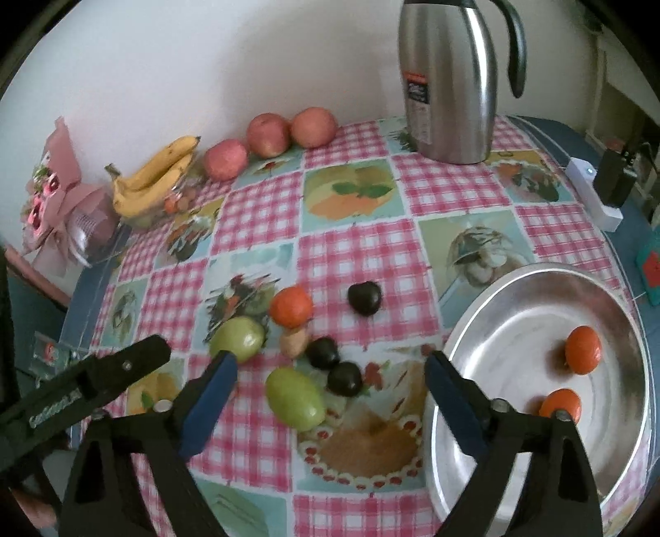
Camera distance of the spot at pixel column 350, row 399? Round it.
18 centimetres
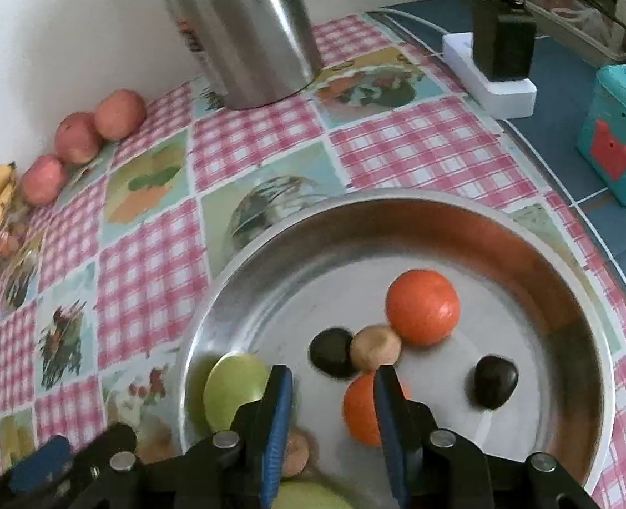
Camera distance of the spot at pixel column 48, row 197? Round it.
38 centimetres
